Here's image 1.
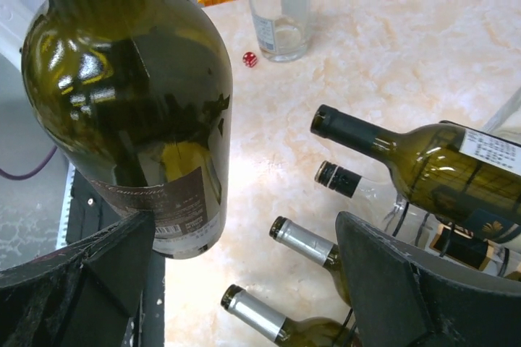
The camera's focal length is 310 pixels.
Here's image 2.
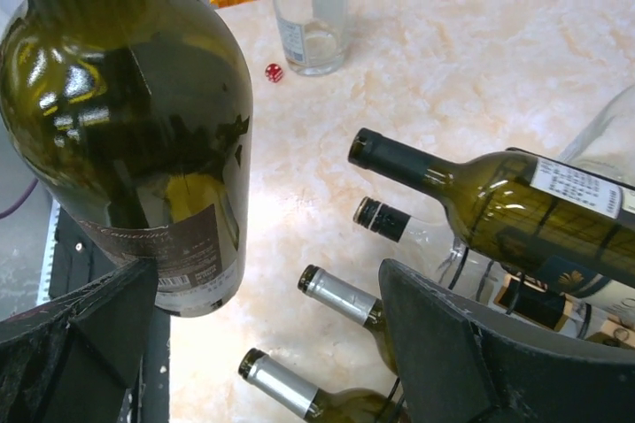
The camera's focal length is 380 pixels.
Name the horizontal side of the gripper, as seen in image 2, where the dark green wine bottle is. right
